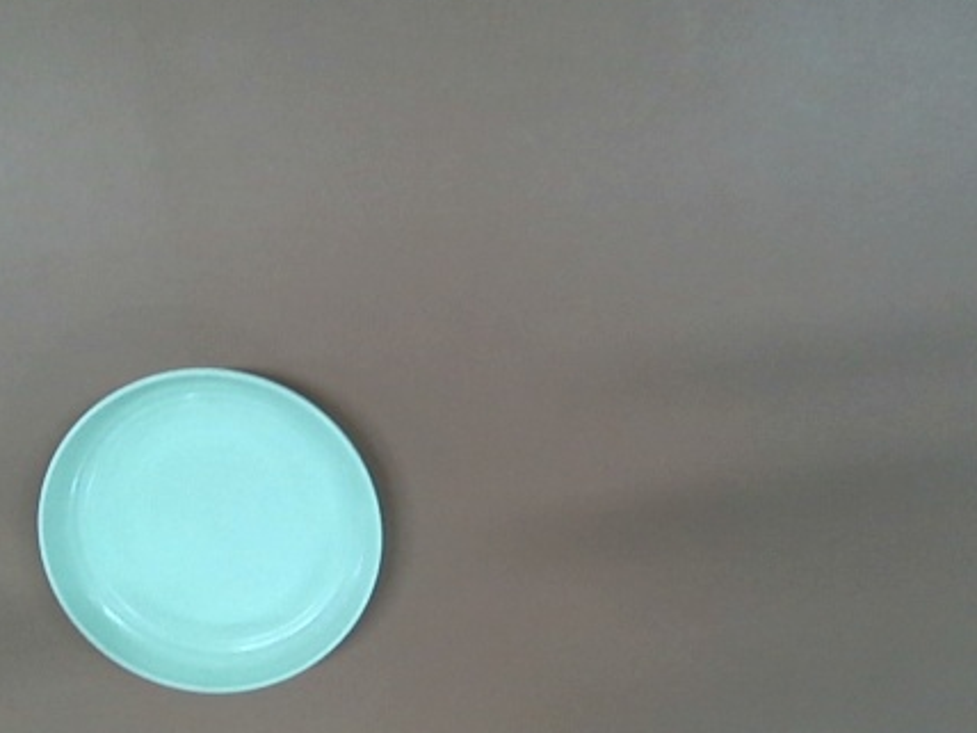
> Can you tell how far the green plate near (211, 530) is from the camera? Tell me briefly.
The z-distance from the camera to the green plate near (211, 530) is 21.1in.
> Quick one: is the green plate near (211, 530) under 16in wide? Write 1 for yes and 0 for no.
1
